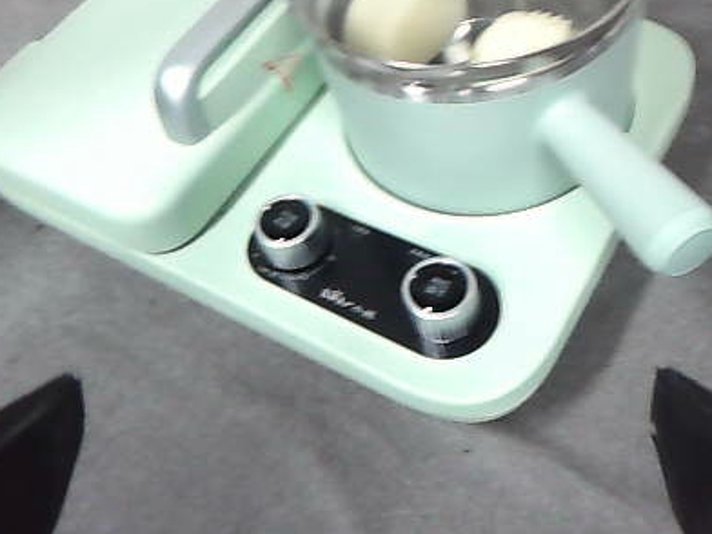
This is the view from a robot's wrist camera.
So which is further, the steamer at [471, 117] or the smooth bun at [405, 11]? smooth bun
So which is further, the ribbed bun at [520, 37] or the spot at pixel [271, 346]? spot at pixel [271, 346]
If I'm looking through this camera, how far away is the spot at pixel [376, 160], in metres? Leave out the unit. 0.399
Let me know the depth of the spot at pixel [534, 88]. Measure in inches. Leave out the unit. 12.9
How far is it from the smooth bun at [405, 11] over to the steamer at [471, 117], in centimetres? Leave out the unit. 8.4
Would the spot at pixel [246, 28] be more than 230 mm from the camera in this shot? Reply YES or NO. YES
